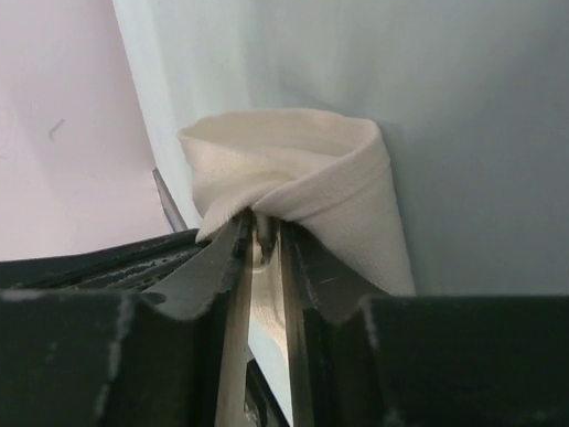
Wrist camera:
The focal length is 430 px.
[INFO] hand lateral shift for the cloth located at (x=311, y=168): 12 millimeters to the right
